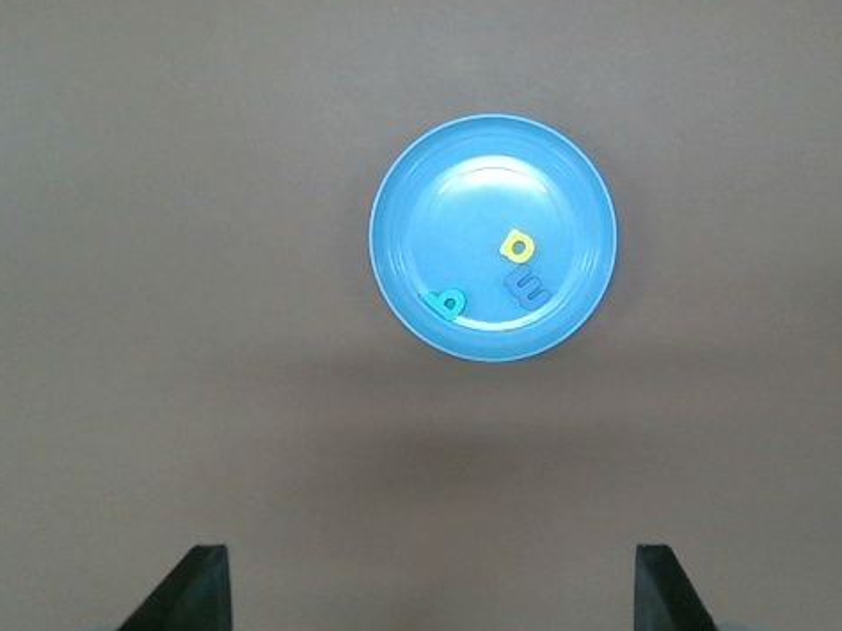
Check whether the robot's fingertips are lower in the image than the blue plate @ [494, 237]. yes
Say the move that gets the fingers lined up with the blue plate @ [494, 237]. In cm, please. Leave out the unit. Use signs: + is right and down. (+2.3, -7.7)
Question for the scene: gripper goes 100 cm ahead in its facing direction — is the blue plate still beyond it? no
